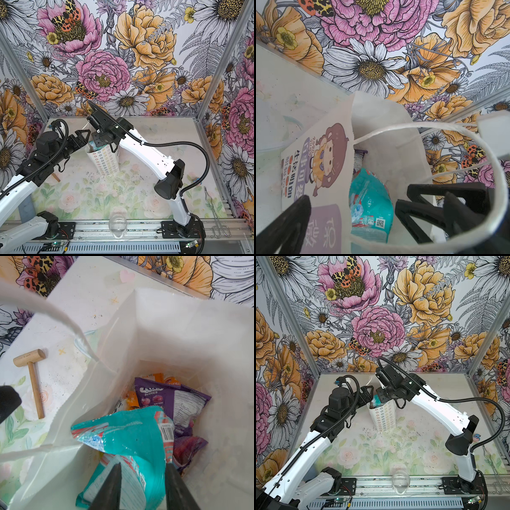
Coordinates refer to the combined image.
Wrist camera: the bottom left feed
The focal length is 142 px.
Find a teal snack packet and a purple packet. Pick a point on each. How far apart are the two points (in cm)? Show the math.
Teal snack packet: at (130, 438), depth: about 12.4 cm
Purple packet: at (181, 401), depth: about 22.6 cm
Difference in the image plane: about 7.5 cm
Depth difference = 22.6 - 12.4 = 10.2 cm
Straight-line distance = sqrt(difference in the image plane^2 + depth difference^2) = sqrt(7.5^2 + 10.2^2) = 12.7 cm
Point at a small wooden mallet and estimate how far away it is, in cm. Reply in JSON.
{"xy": [31, 374], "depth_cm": 39.0}
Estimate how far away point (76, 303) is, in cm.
45.2
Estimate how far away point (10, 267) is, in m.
0.396
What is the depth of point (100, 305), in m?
0.446
